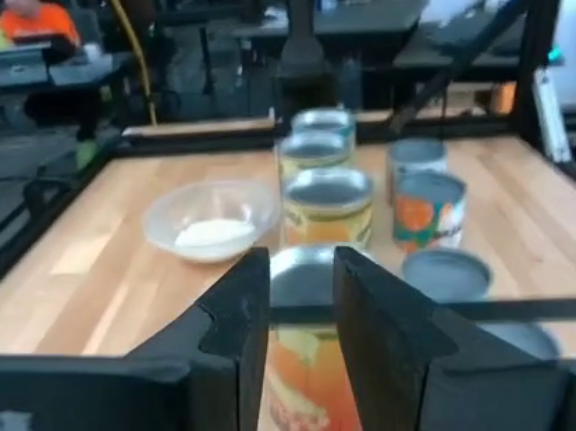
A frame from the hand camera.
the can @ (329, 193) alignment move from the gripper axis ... right: 4.2 cm, down: 6.5 cm
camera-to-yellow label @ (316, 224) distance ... 31.6 cm
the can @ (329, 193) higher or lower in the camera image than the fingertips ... higher
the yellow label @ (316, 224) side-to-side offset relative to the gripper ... right: 3.1 cm
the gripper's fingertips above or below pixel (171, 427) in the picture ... above
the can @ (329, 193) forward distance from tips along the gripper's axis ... 21.5 cm
